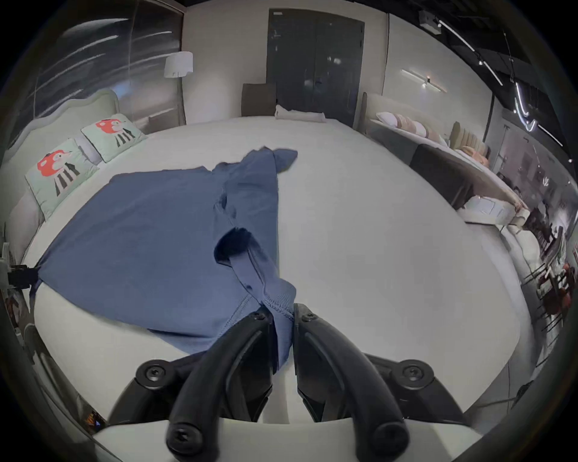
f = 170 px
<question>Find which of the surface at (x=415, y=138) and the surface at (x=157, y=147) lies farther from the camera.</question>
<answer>The surface at (x=415, y=138).</answer>
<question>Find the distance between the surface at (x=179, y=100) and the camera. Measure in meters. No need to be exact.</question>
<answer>About 1.7 meters.</answer>
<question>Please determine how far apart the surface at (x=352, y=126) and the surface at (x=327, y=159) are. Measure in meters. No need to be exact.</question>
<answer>About 2.8 meters.</answer>
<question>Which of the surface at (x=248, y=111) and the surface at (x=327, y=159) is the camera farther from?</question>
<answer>The surface at (x=248, y=111).</answer>
